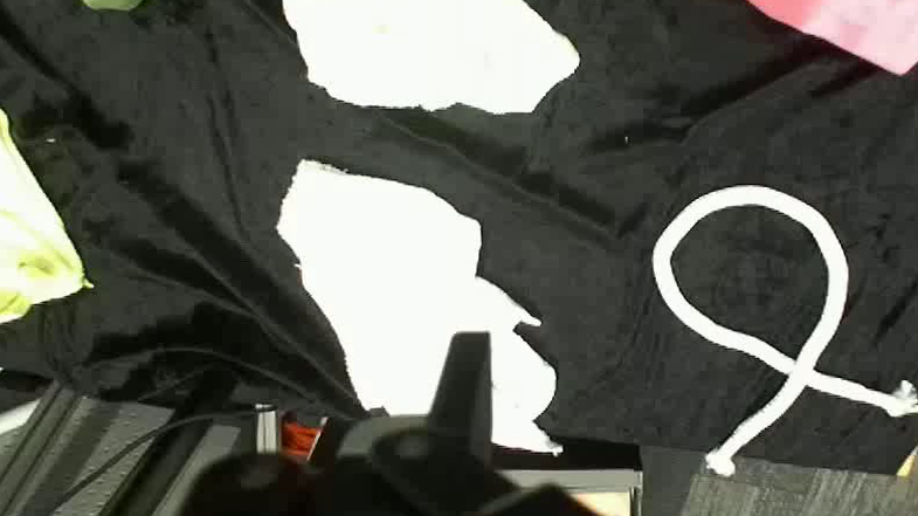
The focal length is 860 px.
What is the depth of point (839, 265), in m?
0.673
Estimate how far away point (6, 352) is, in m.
0.721
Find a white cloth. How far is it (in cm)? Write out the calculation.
Location: (385, 243)
Opposite edges: (343, 349), (485, 281)
Size in the image = sqrt((485 - 343)^2 + (349 - 281)^2) = 157 px
Physical size: about 12.5 cm
Depth = focal length * physical size / size in the image = 860 * 12.5 / 157 = 68.5 cm
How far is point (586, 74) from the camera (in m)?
0.621
